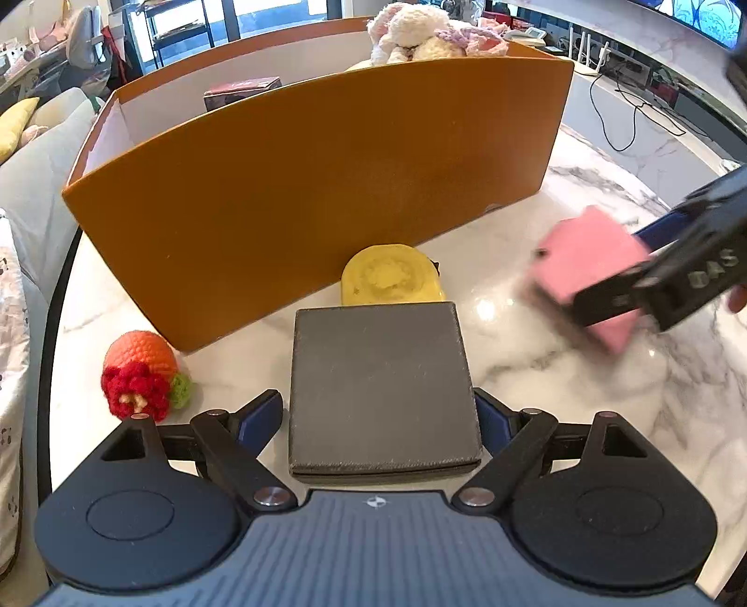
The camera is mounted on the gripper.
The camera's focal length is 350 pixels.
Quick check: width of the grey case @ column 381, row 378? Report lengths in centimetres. 6.5 cm.
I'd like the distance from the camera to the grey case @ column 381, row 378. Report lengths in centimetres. 12.2 cm.
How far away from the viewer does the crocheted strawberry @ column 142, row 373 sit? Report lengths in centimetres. 12.2 cm.
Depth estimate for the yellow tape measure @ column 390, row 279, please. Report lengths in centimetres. 17.1 cm.
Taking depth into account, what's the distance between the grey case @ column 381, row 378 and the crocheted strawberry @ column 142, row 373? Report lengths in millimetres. 101 mm.
